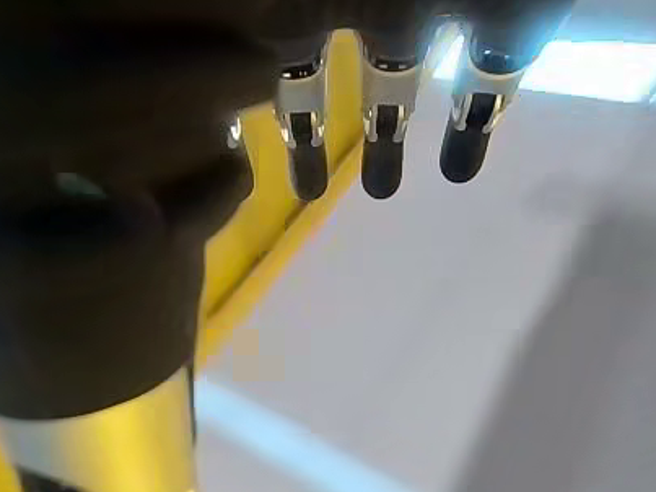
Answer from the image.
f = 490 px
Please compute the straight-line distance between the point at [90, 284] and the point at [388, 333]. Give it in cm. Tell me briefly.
Straight line: 73.5 cm.
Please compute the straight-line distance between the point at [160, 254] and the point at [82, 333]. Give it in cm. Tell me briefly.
Straight line: 1.6 cm.
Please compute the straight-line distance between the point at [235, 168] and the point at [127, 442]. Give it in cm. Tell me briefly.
Straight line: 5.0 cm.
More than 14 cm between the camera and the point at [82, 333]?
no
